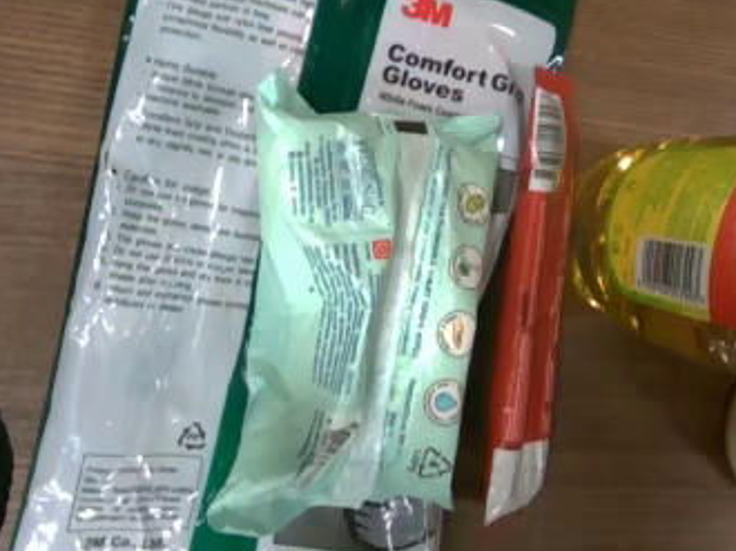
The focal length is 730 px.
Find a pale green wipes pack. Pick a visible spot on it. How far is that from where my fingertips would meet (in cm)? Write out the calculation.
Where the fingertips would meet: pixel (382, 437), depth ≈ 9.5 cm
Pale green wipes pack: pixel (378, 181), depth ≈ 19.5 cm
Ahead = object depth - fingertip depth = 19.5 - 9.5 = 10.0 cm
Right of the fingertips ≈ -0.2 cm
Down from the fingertips ≈ -3.4 cm
Total distance = √(ahead² + right² + down²) = √(10.0² + (-0.2)² + (-3.4)²) = 10.6 cm
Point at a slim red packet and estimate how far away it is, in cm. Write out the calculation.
Position in the image: (523, 389)
Edges: (511, 512), (554, 72)
Size in pixels = √((554 - 511)² + (512 - 72)²) = 442 px
Physical size ≈ 14.3 cm
Depth = focal length × physical size / size in pixels = 730 × 14.3 / 442 = 23.6 cm
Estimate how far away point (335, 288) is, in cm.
19.1
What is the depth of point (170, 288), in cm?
20.9
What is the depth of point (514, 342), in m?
0.230
